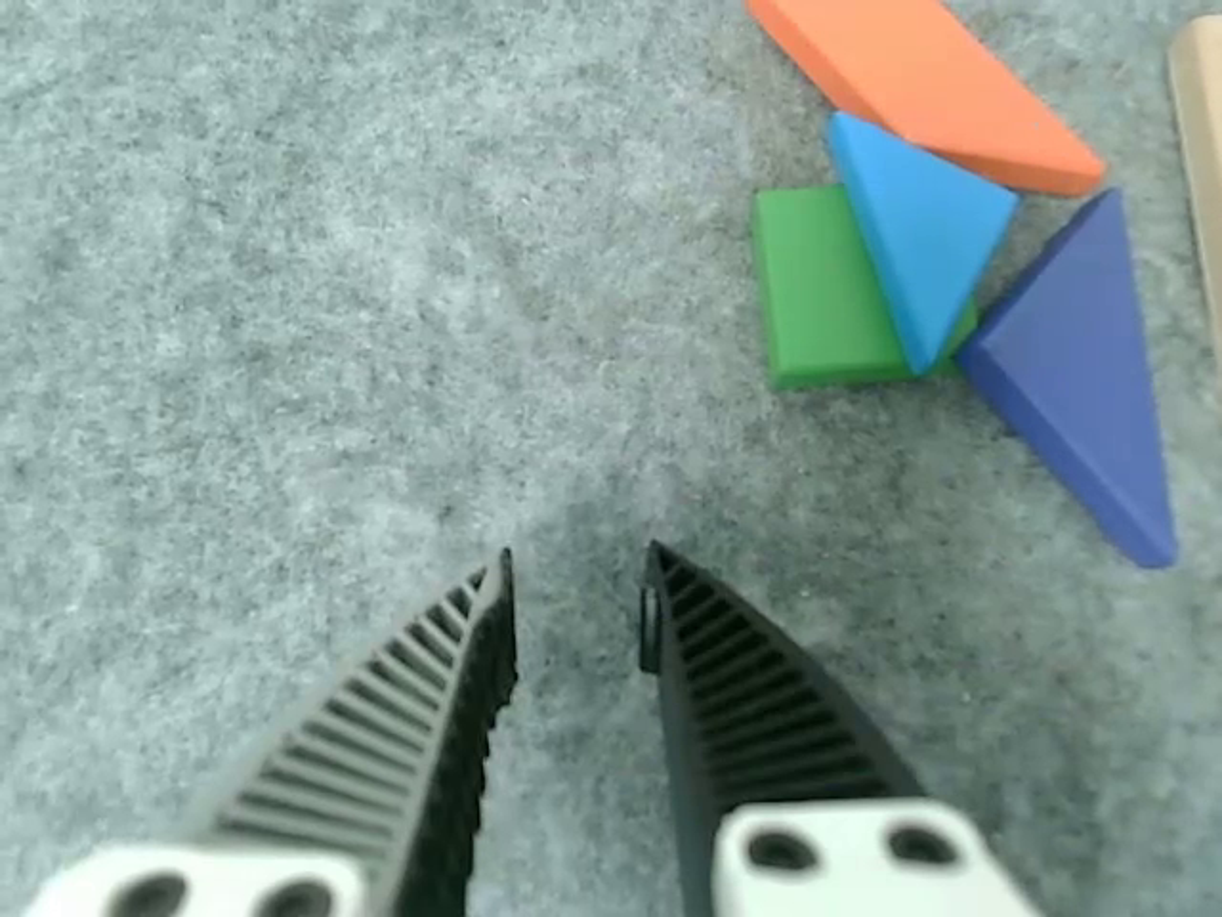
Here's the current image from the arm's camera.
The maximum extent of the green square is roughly 3.4 centimeters.
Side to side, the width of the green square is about 1.9 centimeters.
